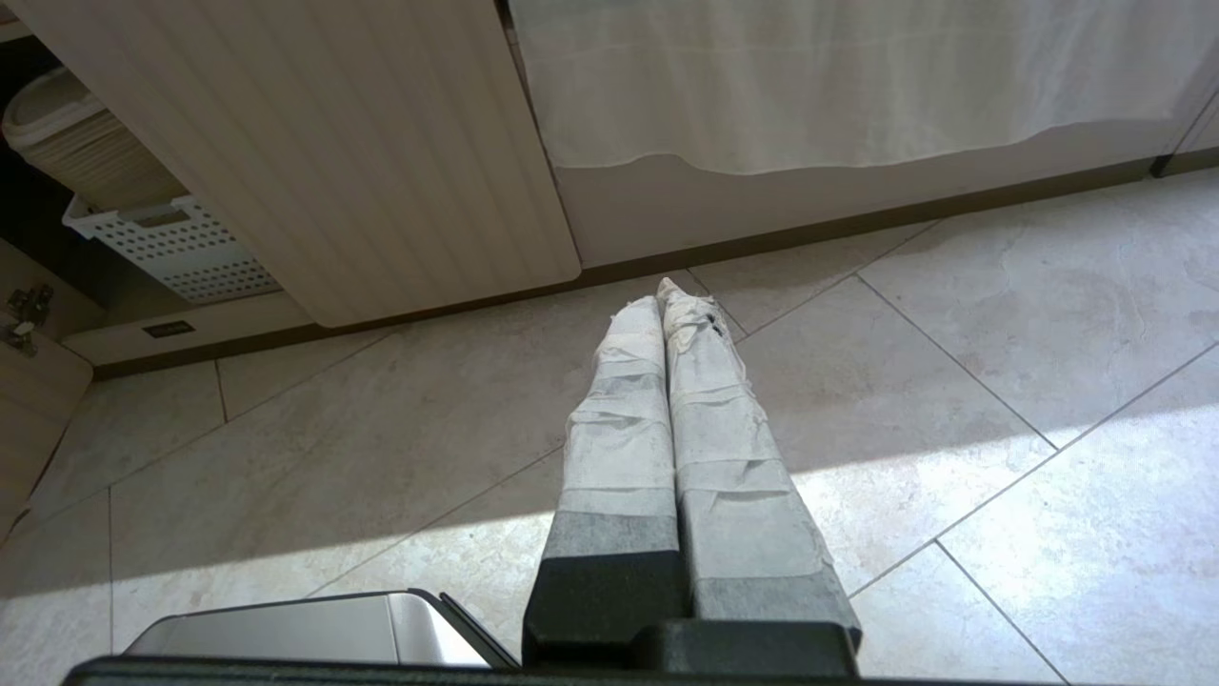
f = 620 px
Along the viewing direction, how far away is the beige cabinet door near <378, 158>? 27.7 in
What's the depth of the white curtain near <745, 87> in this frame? 26.4 in
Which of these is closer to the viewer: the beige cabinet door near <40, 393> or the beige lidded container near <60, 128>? the beige lidded container
